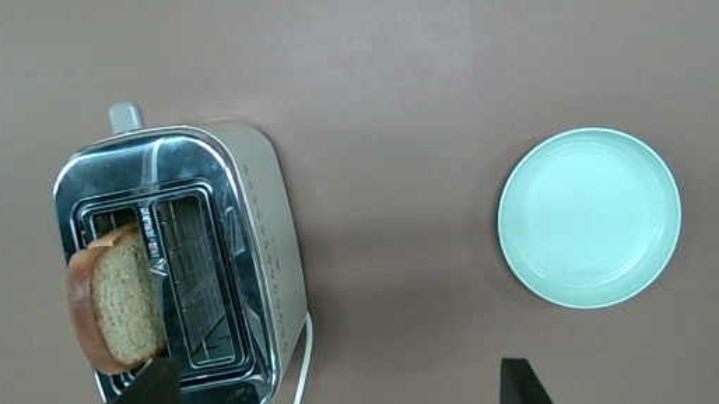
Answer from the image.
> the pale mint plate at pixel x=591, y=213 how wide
approximately 19.8 cm
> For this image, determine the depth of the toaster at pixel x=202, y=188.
approximately 42.4 cm
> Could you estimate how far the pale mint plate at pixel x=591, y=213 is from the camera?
approximately 60.1 cm
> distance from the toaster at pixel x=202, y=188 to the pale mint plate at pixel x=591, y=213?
approximately 41.6 cm
